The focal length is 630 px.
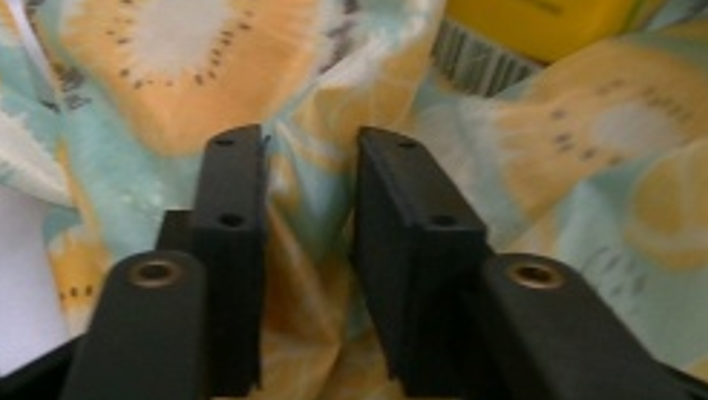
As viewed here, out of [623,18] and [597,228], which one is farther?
[623,18]

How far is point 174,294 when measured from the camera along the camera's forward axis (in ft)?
0.217

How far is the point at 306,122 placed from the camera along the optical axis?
10.0 cm

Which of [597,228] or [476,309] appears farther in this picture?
[597,228]

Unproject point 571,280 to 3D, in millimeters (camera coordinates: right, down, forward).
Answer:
(24, 9, 74)

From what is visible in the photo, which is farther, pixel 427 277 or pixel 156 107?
pixel 156 107

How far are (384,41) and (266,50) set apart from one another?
0.067ft

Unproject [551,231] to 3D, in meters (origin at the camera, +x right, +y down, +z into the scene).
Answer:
(0.031, 0.005, 0.104)

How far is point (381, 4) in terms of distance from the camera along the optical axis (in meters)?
0.105

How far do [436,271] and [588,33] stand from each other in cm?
7.7

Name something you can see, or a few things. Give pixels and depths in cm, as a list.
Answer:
- cloth [191,21]: 11.0 cm

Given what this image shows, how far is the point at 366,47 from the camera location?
103 mm

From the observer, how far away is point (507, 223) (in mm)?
110

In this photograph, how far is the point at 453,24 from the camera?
0.144 m

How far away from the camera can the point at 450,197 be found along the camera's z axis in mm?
85

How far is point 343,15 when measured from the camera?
0.106 meters

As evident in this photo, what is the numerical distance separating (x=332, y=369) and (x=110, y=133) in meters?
0.055

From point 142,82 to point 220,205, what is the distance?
0.135ft
